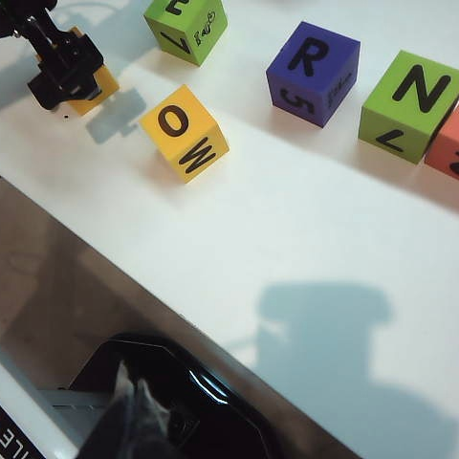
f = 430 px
In a straight line, how far is the whale cube seen at 184,132 from the fingertips?
0.283 meters

